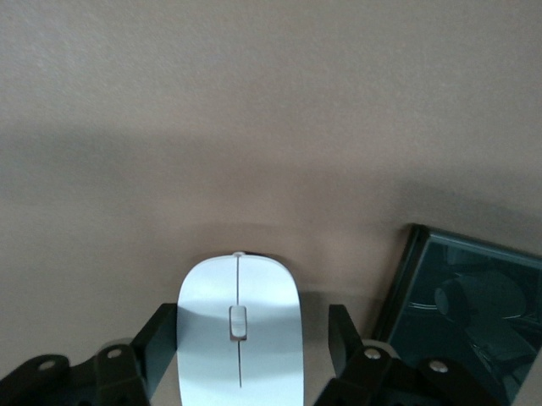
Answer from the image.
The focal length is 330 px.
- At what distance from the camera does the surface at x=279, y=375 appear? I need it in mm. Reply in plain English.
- Looks like 143 millimetres.
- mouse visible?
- yes
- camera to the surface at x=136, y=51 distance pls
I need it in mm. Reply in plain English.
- Somewhere near 135 millimetres.
